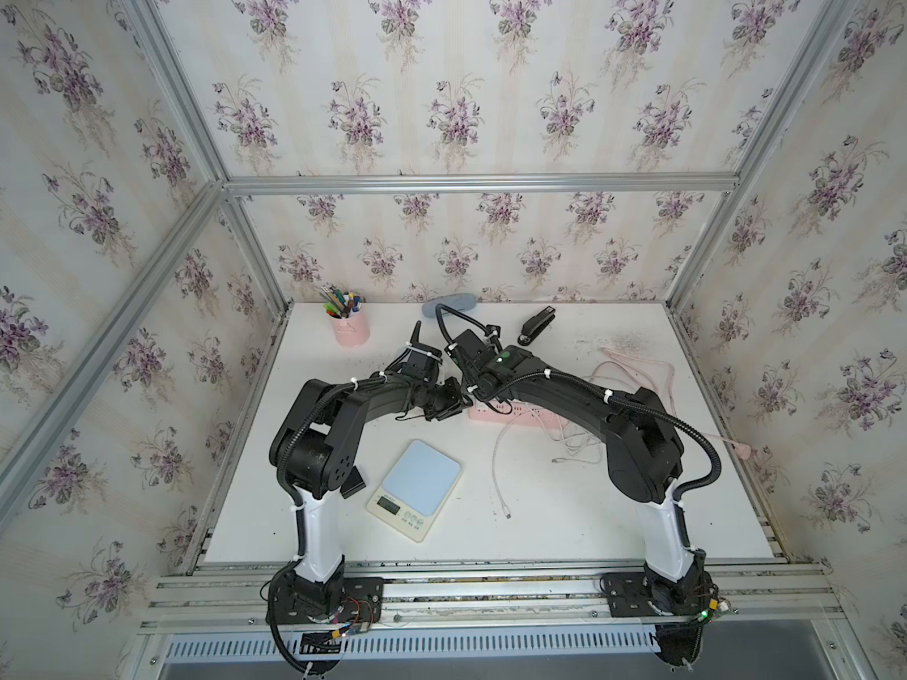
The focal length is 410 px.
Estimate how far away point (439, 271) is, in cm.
118.0
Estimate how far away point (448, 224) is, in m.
1.076
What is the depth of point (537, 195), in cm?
103.1
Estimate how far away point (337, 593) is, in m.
0.667
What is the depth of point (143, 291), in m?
0.699
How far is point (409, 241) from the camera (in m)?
1.108
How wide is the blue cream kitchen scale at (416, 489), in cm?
13.6
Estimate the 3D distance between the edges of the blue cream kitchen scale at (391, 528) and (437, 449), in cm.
17.8
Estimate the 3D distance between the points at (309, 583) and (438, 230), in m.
0.820
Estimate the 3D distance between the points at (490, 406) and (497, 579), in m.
0.324
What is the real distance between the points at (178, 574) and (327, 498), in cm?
52.3
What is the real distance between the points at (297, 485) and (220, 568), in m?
0.427
